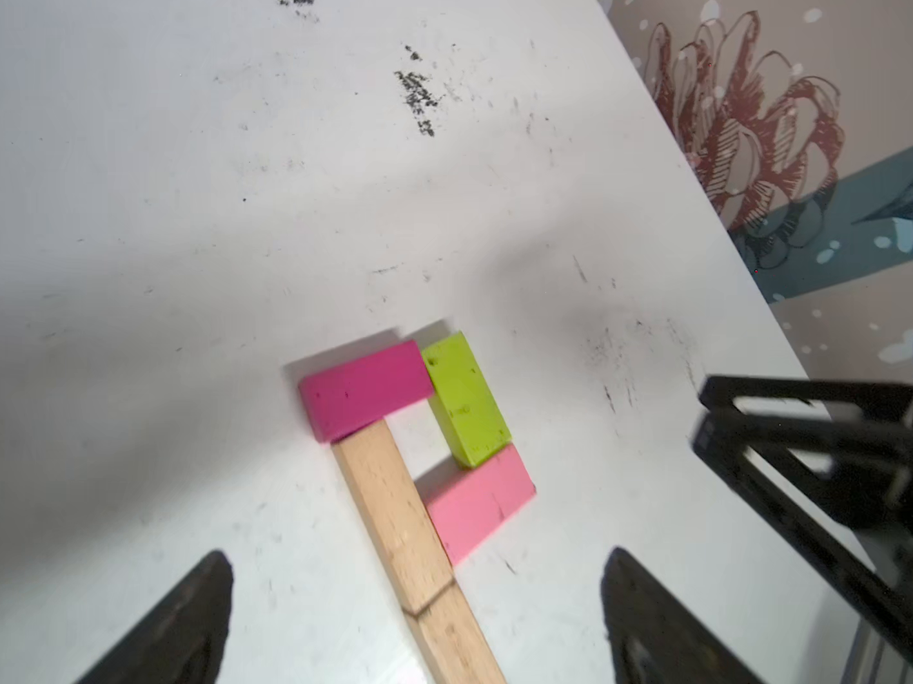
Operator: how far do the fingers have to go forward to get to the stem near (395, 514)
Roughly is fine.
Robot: The axial distance from the jaws to the stem near (395, 514) is 75 millimeters.
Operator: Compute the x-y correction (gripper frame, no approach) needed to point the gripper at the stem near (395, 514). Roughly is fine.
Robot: To line the gripper up with the stem near (395, 514) in its own frame, it should move 8 millimeters left and 71 millimeters down.
